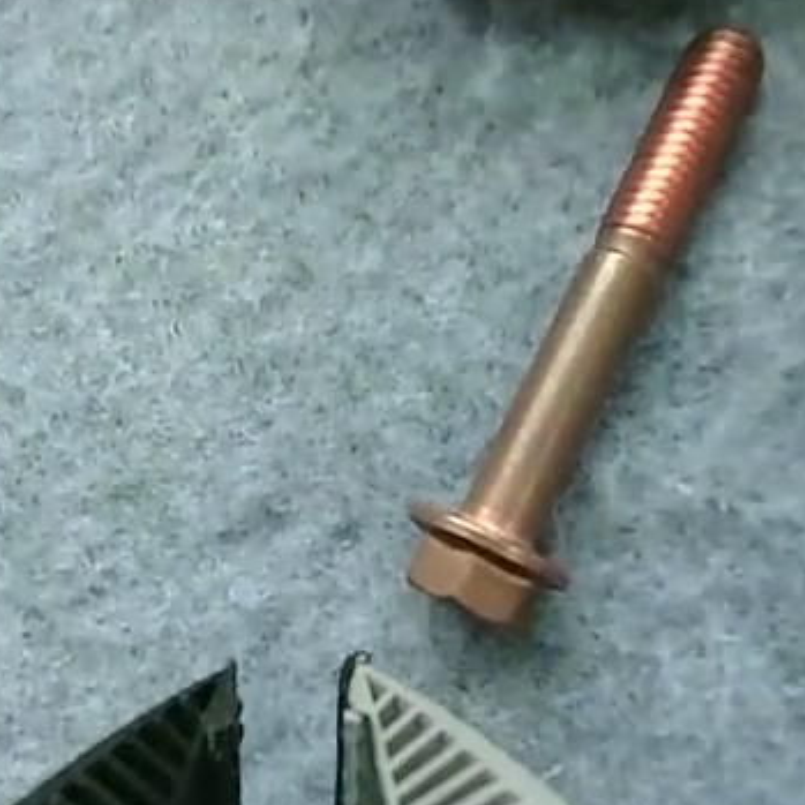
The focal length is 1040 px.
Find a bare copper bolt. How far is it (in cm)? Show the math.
Position in the image: (580, 365)
Opposite edges: (463, 606), (687, 47)
Size in the image = √((687 - 463)² + (606 - 47)²) = 602 px
Real size ≈ 7.2 cm
Distance from the camera = focal length · real size / size in the image = 1040 · 7.2 / 602 = 12.4 cm
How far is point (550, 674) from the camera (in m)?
0.130
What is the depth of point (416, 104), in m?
0.137
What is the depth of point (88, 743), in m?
0.148
